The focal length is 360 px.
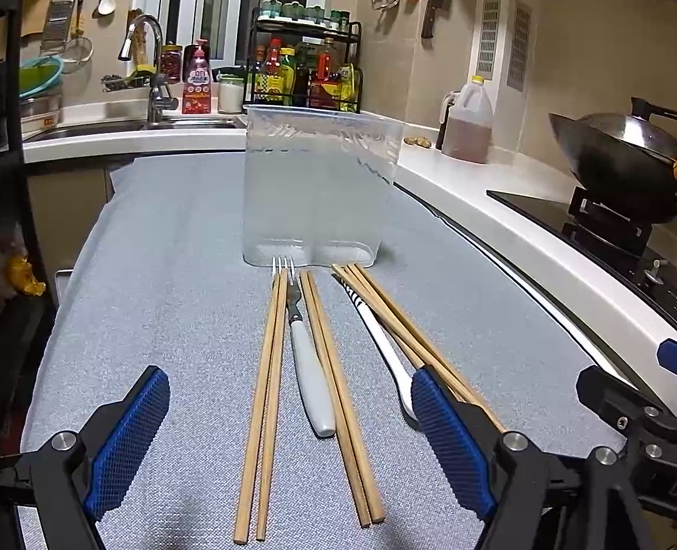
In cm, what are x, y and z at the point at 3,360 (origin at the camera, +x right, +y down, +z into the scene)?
(-69.2, 18.6, 47.5)

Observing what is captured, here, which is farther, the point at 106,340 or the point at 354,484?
the point at 106,340

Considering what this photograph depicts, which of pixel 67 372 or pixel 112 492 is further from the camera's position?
pixel 67 372

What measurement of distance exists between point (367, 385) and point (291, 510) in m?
0.104

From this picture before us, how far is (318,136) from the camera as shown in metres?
0.295

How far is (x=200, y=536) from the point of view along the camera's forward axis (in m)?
0.122

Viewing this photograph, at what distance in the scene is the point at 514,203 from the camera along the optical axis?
0.523 meters

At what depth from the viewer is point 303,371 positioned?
222 mm

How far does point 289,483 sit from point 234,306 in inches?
6.31

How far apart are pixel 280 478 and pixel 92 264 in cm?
28.2

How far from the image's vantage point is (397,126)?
0.306m

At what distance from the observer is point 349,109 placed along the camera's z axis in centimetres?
120.5

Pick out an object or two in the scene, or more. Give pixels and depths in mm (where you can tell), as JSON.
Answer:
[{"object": "grey mat", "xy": [176, 302], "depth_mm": 270}, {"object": "white-handled fork", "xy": [312, 360], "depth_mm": 230}, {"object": "clear plastic two-compartment holder", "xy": [320, 187]}]

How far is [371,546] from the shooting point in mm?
134

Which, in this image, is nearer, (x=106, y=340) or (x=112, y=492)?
(x=112, y=492)

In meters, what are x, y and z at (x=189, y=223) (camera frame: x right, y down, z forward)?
(-0.183, -0.064, 0.407)

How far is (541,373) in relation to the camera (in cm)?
26.5

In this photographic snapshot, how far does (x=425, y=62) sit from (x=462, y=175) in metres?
0.477
